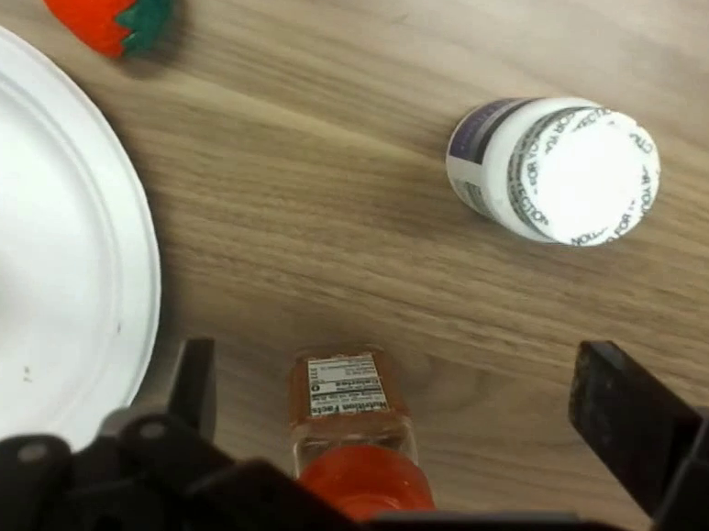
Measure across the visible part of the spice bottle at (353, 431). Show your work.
True size ≈ 4.0 cm
Endpoints: (291, 441), (411, 422)
Apparent size = √((411 − 291)² + (441 − 422)²) = 121 px
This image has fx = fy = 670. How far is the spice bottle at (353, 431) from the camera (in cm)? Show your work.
Distance = focal length × true size / apparent size = 670 × 4.0 / 121 = 22.1 cm
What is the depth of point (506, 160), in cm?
20.5
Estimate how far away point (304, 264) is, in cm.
28.8
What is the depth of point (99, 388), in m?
0.283
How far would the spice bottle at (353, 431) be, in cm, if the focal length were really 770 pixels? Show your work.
Distance = focal length × true size / apparent size = 770 × 4.0 / 121 = 25.5 cm
